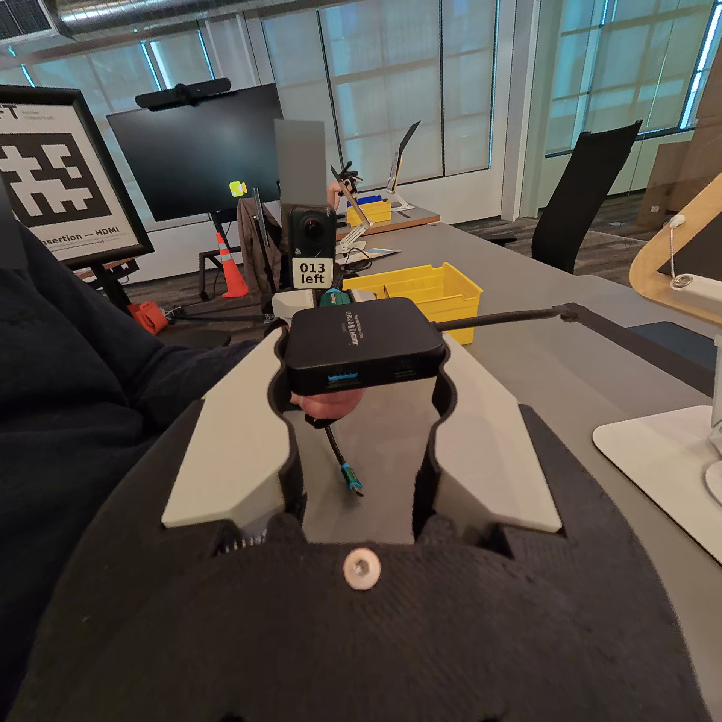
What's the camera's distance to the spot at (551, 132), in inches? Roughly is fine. Approximately 170 in.
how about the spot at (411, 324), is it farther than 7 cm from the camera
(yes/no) Yes.
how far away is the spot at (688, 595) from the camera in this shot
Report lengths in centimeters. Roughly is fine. Close to 22 cm.
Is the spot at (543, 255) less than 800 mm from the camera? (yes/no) No.
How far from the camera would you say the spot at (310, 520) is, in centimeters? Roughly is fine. Estimated at 31 cm.
